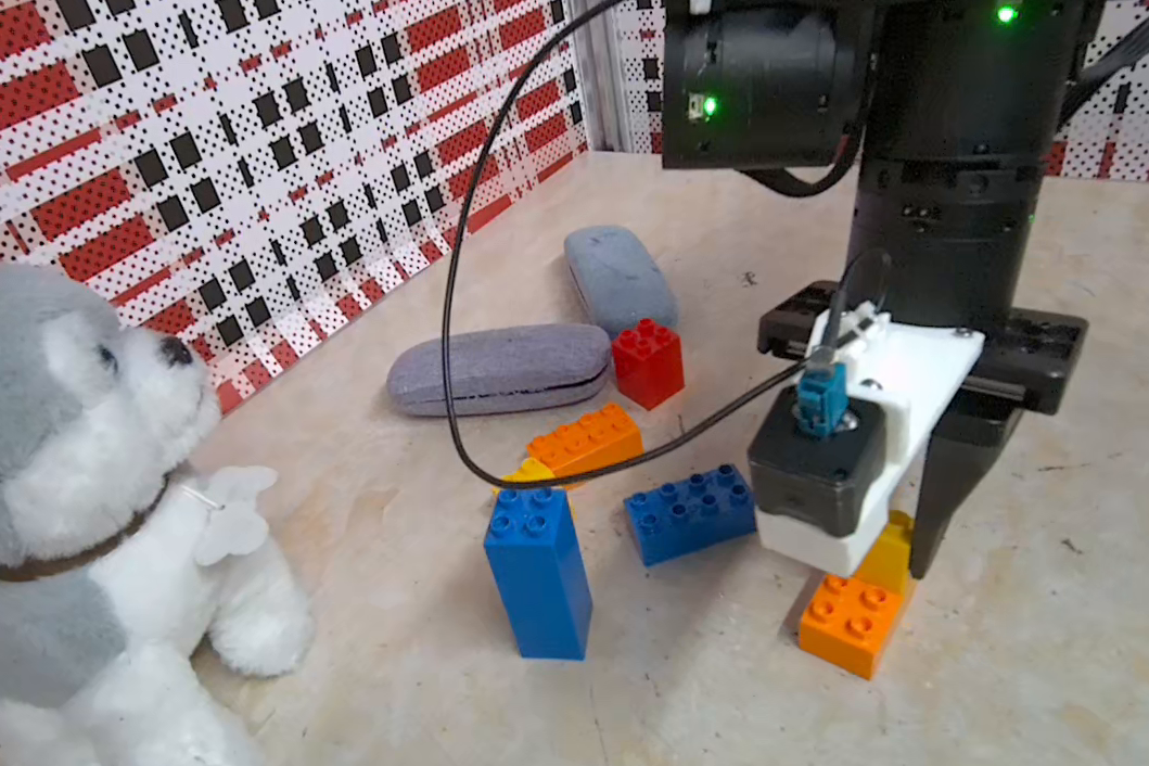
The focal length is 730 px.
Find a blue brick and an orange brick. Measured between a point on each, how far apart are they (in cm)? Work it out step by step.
Blue brick: at (533, 546), depth ≈ 30.8 cm
Orange brick: at (851, 617), depth ≈ 32.0 cm
Gap in the image plane ≈ 14.2 cm
Depth gap = 32.0 − 30.8 = 1.2 cm
Distance = √(gap in the image plane² + depth gap²) = √(14.2² + 1.2²) = 14.3 cm
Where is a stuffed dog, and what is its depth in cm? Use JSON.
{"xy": [41, 415], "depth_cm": 25.7}
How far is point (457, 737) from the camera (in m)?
0.335
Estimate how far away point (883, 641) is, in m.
0.310
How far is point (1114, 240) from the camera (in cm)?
50.0
